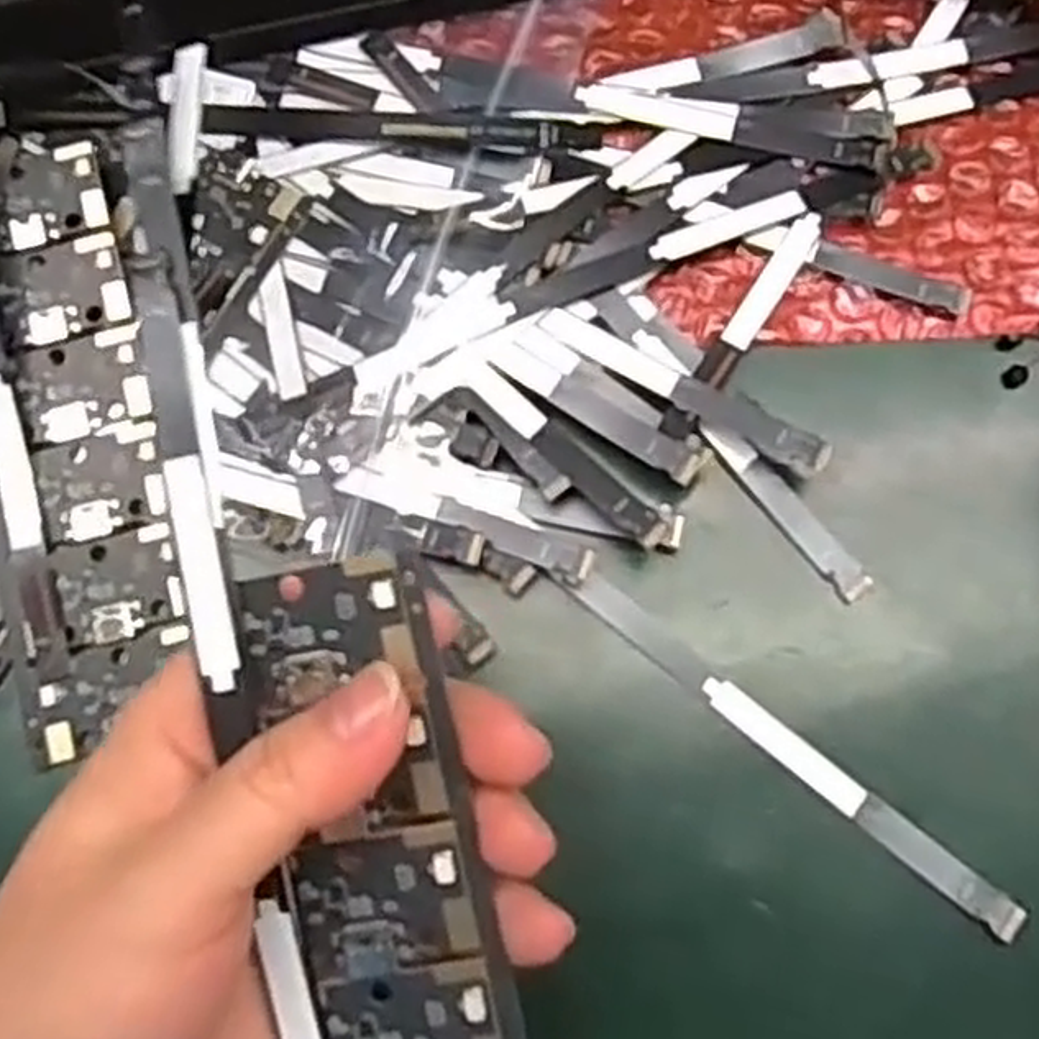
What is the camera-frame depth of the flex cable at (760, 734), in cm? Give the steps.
Opposite edges: (567, 577), (1021, 932)
Real size across the view ≈ 11.7 cm
Apparent size = √((1021 − 567)² + (932 − 577)²) = 576 px
Focal length ≈ 1200 px
Distance = focal length × real size ÷ apparent size = 1200 × 11.7 ÷ 576 = 24.4 cm
